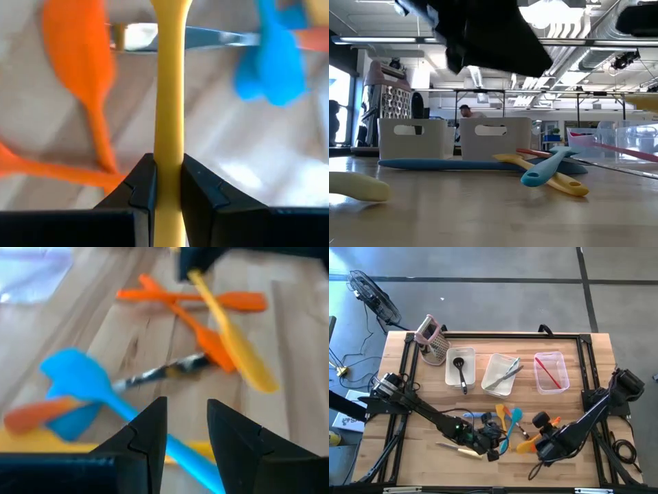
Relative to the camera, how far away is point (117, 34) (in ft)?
0.474

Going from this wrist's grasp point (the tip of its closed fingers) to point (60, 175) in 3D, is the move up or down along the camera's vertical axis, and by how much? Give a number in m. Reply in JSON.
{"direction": "down", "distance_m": 0.020}

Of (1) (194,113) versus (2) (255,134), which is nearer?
(1) (194,113)

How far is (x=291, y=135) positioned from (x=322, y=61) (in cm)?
8.7

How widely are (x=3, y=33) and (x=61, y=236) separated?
134 millimetres

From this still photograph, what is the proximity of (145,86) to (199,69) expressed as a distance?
50mm

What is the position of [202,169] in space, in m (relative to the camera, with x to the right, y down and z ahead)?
(0.014, 0.018, 0.086)

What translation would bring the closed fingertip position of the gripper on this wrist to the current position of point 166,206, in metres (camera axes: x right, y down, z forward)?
(-0.001, 0.014, -0.023)

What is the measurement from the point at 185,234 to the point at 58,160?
0.112 meters

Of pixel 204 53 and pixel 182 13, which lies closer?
pixel 182 13

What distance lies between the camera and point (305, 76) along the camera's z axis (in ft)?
0.819

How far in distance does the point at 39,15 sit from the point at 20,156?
3.64 inches

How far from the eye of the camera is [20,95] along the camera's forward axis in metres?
0.133

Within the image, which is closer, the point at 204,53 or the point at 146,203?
the point at 146,203

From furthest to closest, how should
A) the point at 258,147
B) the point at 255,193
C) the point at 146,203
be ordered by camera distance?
the point at 255,193 > the point at 258,147 > the point at 146,203

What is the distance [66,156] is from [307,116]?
272 millimetres

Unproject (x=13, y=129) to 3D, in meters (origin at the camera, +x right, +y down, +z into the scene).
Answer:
(-0.099, 0.004, 0.138)

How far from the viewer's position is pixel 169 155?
90 mm

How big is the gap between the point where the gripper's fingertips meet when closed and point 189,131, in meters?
0.097

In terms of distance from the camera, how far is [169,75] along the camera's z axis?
0.089 metres

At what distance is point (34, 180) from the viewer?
0.510ft

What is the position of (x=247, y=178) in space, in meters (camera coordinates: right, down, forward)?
(0.097, 0.065, 0.269)

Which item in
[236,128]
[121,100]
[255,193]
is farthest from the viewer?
[255,193]

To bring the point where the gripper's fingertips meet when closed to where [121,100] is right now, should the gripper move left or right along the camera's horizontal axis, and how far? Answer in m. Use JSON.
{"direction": "left", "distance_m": 0.035}

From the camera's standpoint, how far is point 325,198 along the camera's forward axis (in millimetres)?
377

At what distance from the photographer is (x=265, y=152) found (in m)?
0.265

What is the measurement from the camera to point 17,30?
0.399 ft
